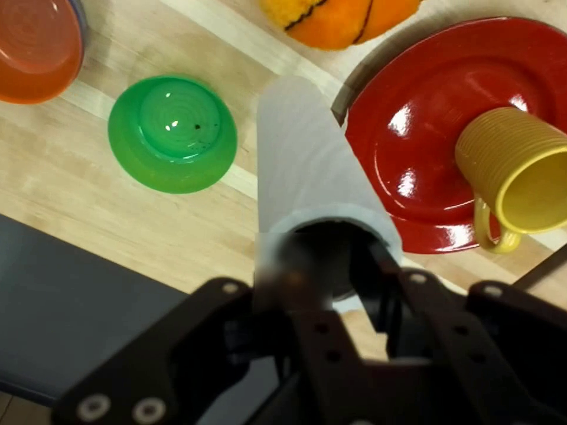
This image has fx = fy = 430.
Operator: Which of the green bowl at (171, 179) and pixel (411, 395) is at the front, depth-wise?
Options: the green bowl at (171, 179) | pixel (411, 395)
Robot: pixel (411, 395)
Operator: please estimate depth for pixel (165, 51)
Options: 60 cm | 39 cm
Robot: 39 cm
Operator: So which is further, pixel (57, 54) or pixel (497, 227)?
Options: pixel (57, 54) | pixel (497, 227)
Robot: pixel (497, 227)
